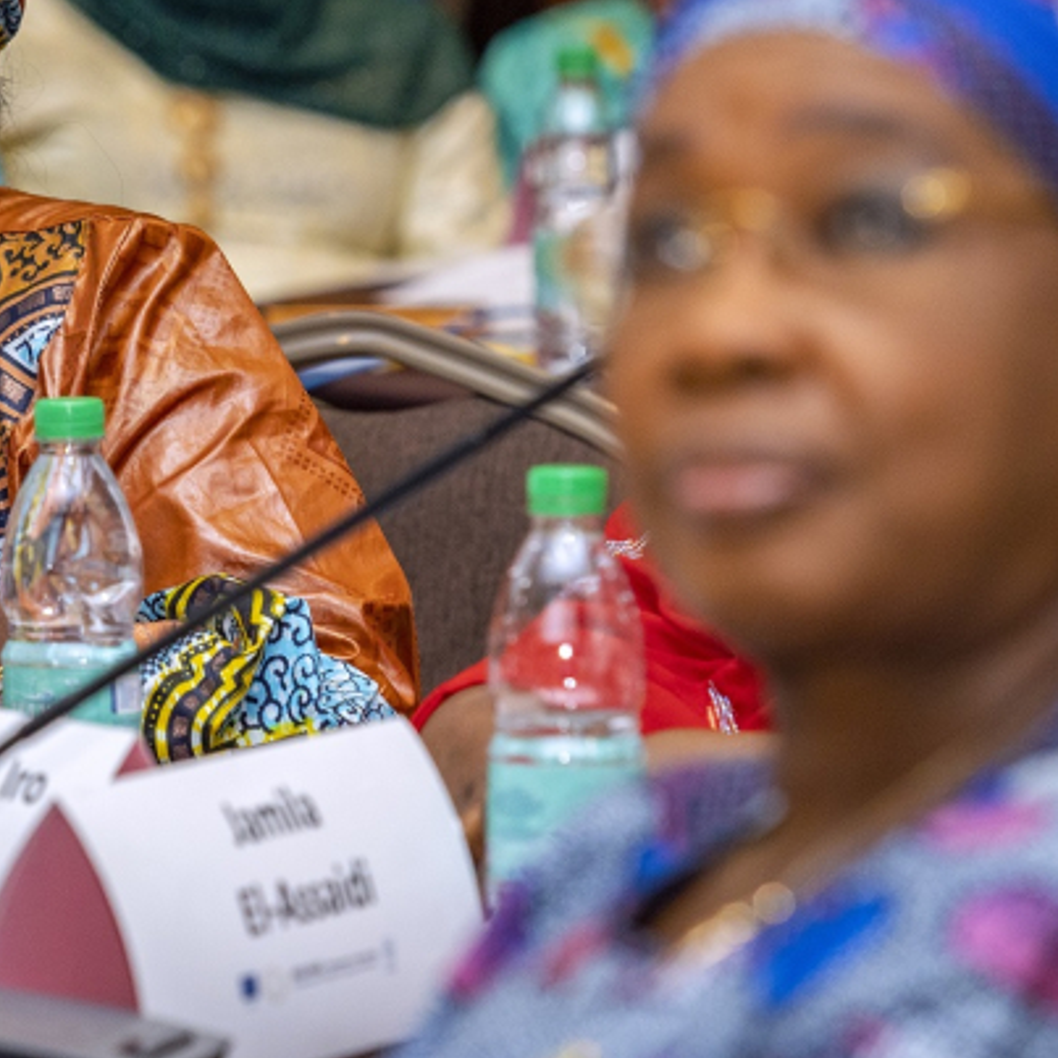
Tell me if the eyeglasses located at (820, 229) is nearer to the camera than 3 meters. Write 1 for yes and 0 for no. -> 1
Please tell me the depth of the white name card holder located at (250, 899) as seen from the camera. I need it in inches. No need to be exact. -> about 60 inches
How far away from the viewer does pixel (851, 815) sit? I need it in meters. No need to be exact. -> about 1.25 meters
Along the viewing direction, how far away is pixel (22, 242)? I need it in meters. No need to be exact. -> about 2.34 meters
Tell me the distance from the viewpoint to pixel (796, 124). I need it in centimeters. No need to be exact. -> about 121 centimeters
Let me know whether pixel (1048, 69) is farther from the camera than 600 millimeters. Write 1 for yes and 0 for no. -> 1
